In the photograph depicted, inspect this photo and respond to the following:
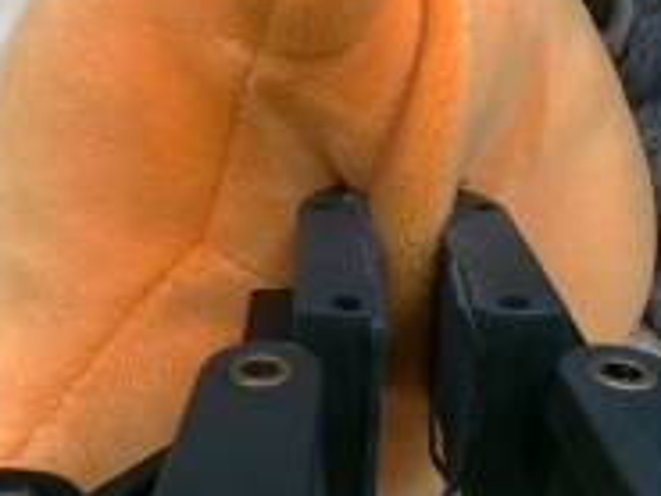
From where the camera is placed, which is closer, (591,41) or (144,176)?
(144,176)

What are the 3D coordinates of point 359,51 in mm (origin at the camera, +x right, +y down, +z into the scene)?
(4, -24, 94)

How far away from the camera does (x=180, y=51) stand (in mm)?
98

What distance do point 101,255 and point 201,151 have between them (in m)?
0.021

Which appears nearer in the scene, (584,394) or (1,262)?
(584,394)

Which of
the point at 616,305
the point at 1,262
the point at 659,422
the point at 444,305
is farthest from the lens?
the point at 616,305

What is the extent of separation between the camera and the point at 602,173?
13.9 centimetres

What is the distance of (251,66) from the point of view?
0.319 ft

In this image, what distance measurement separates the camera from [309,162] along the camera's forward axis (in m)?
0.104

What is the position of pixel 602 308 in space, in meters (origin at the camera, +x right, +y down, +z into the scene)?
(0.047, 0.010, 0.134)

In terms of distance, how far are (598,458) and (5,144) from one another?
0.301 feet

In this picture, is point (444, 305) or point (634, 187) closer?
point (444, 305)

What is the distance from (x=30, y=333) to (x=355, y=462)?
5.6cm

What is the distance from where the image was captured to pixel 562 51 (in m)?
0.135

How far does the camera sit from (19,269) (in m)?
0.114

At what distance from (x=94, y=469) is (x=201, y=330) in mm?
22

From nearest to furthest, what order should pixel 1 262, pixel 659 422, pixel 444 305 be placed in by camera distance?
pixel 659 422 < pixel 444 305 < pixel 1 262

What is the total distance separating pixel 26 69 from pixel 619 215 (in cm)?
10.2

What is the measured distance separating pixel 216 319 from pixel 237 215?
0.014 m

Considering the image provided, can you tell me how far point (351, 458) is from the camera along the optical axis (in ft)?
0.271

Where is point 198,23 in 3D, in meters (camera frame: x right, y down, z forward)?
(-0.017, -0.028, 0.097)

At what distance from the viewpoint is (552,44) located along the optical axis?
133 mm

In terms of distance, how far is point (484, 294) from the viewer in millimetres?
81
